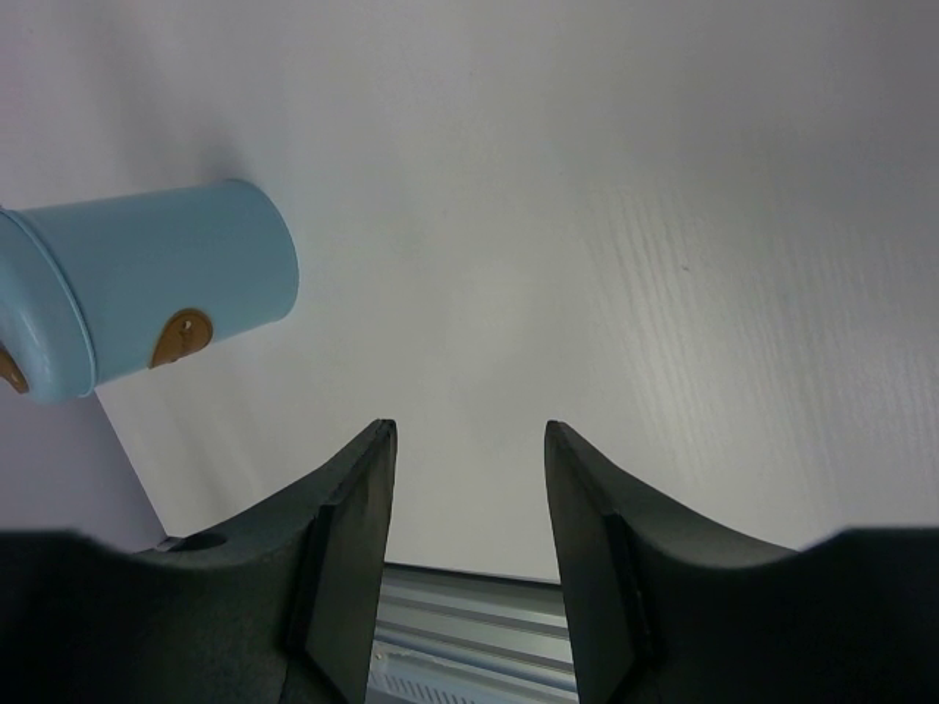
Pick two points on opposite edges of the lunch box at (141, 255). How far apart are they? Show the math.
True size ~ 9.9 cm
Edges: (134, 195), (155, 367)
Apparent size = sqrt((155 - 134)**2 + (367 - 195)**2) = 173 px
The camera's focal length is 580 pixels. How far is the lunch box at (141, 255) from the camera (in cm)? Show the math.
Distance from the camera = focal length * true size / apparent size = 580 * 9.9 / 173 = 33.2 cm
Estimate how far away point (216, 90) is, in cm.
37.5
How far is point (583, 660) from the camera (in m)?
0.10
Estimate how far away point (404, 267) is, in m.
0.34
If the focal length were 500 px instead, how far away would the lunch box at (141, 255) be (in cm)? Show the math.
Distance from the camera = focal length * true size / apparent size = 500 * 9.9 / 173 = 28.6 cm
